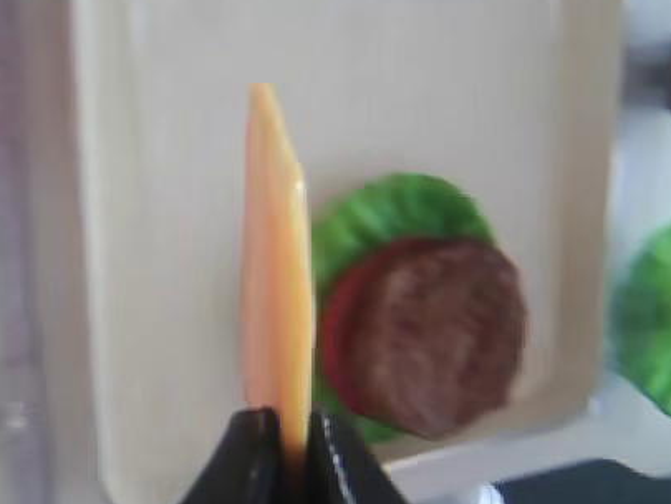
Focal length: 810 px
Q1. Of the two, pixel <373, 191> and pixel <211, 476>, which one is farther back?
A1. pixel <373, 191>

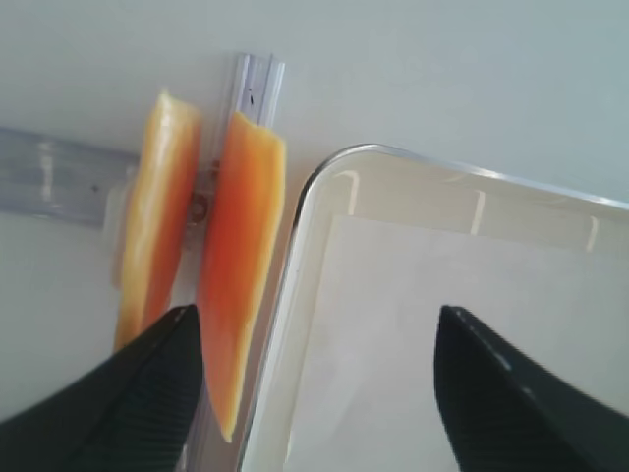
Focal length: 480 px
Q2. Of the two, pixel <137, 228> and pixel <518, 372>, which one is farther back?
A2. pixel <137, 228>

